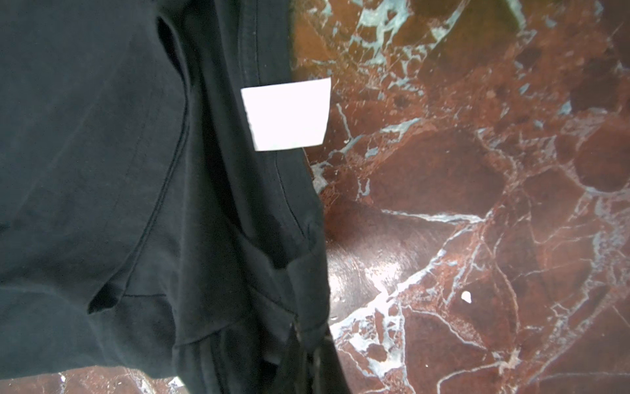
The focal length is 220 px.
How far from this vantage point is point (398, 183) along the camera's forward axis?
0.424 ft

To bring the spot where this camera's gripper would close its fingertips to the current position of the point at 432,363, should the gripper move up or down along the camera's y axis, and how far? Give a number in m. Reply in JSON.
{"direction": "down", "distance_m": 0.052}

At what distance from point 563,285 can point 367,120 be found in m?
0.149

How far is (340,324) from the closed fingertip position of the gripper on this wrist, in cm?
6.3

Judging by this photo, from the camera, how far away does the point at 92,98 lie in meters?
0.125

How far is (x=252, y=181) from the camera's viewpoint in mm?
127

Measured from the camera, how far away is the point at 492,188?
0.411 ft

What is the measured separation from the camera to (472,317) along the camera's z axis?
13.8 centimetres

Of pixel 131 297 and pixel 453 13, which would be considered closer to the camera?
pixel 453 13

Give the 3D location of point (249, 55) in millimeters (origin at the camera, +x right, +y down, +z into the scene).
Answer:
(-31, -71, 118)

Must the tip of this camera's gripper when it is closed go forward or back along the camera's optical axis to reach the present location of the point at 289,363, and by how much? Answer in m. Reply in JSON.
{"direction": "back", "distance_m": 0.027}

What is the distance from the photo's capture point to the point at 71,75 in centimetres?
12.4

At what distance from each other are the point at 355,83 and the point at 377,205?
2.59 inches

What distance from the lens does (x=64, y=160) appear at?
0.130 meters

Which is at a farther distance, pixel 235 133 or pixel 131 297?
pixel 131 297

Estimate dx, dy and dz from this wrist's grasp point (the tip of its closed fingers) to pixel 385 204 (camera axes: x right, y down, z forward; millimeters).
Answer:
(47, -47, 37)

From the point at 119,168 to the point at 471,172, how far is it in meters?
0.203

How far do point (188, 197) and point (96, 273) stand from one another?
85 mm

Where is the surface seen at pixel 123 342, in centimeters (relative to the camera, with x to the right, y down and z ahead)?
(-12.0, 8.8, 14.4)

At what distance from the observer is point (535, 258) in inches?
5.10

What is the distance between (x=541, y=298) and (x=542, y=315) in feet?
0.034

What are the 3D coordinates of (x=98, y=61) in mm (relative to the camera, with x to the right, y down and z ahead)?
(-115, -71, 122)

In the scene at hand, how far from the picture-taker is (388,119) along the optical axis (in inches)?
4.89
